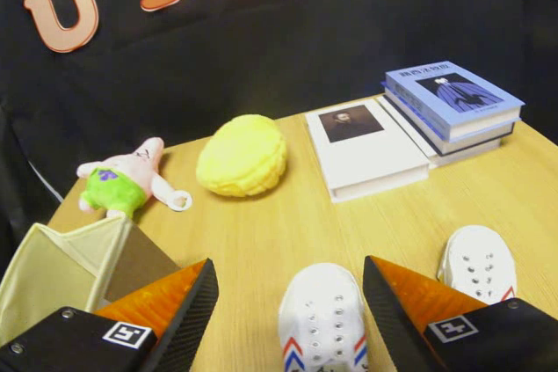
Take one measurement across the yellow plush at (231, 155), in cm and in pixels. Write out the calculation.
Physical span ≈ 13.1 cm
Edge pixels: (199, 155), (286, 155)
Span in the image = 286 - 199 = 87 px
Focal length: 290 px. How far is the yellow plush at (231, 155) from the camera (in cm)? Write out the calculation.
Distance from the camera = focal length × physical span / span in the image = 290 × 13.1 / 87 = 43.7 cm
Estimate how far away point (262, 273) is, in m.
0.316
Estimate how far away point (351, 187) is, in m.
0.393
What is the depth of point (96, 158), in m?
0.813
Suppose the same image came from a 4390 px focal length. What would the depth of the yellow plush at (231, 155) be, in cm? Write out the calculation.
Distance from the camera = focal length × physical span / span in the image = 4390 × 13.1 / 87 = 661.0 cm
